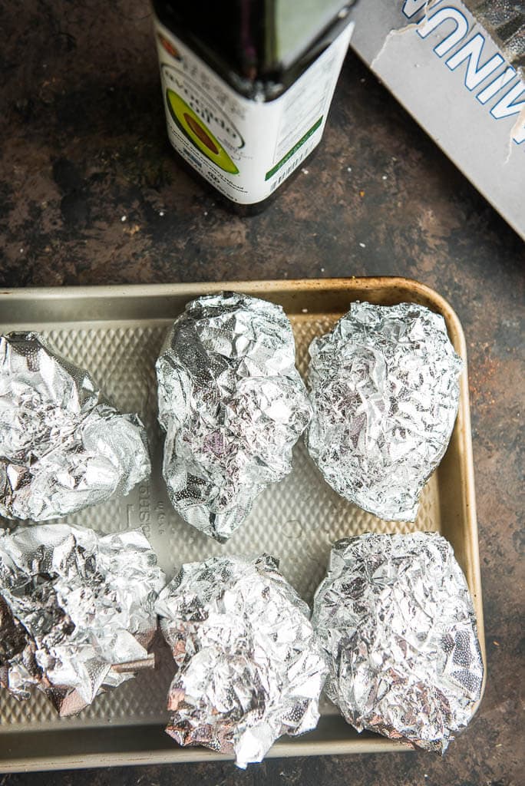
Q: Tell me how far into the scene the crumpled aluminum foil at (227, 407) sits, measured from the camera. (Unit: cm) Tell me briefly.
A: 46.6 cm, roughly.
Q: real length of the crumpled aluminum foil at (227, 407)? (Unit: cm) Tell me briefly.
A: It measures roughly 12.8 cm.
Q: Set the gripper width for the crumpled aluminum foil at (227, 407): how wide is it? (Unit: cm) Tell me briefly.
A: That'd be about 8.0 cm.
